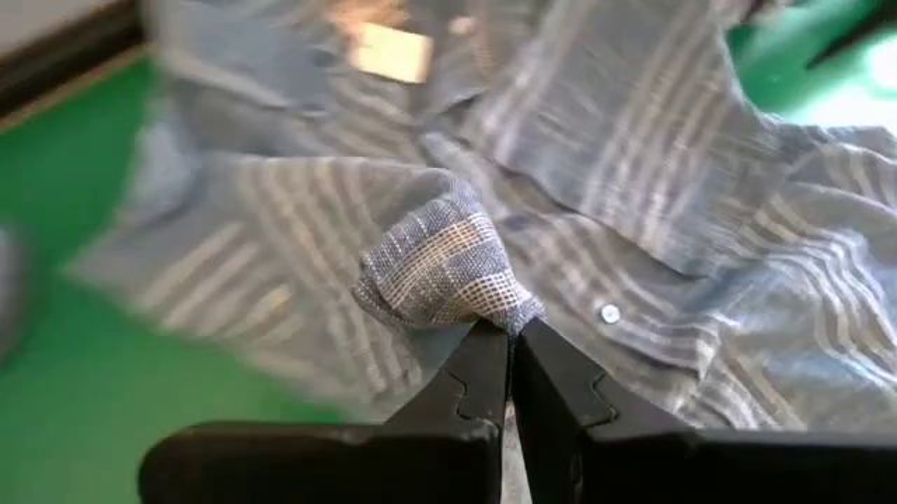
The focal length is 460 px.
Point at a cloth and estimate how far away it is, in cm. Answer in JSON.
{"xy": [751, 210], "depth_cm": 35.1}
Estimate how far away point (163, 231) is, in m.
0.263
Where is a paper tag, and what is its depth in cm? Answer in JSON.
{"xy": [390, 55], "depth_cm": 31.9}
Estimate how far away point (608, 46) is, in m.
0.338
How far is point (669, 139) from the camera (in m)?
0.346
